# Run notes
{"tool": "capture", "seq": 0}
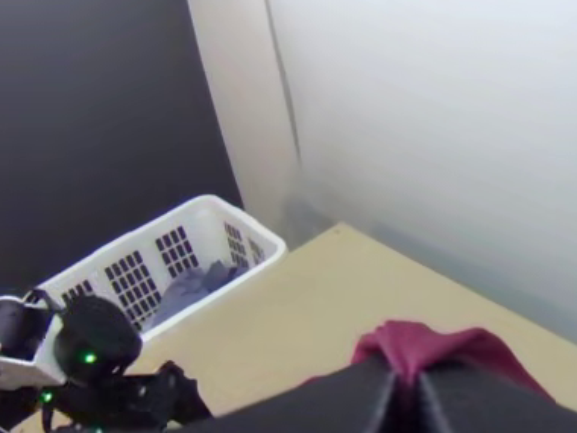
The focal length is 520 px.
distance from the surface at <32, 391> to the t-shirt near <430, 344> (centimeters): 45
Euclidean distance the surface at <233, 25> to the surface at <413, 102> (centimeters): 73
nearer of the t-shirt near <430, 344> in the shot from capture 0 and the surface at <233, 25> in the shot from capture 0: t-shirt near <430, 344> in the shot from capture 0
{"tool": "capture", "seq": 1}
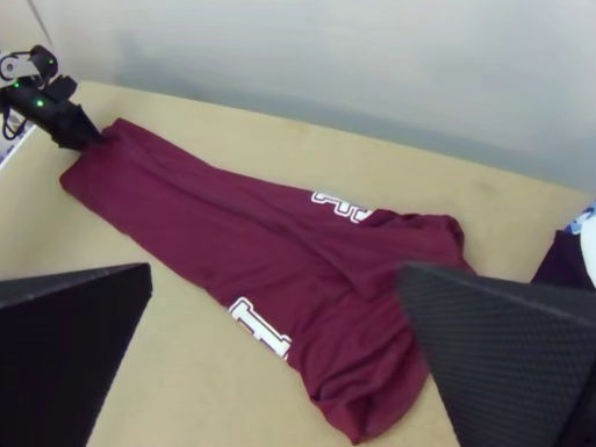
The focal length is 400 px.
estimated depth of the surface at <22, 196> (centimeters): 64
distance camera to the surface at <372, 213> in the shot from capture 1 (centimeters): 48
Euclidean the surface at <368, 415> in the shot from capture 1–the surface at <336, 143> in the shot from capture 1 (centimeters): 39
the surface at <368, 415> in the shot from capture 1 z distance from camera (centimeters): 38
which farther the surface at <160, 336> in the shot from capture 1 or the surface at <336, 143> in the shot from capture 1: surface at <336, 143> in the shot from capture 1
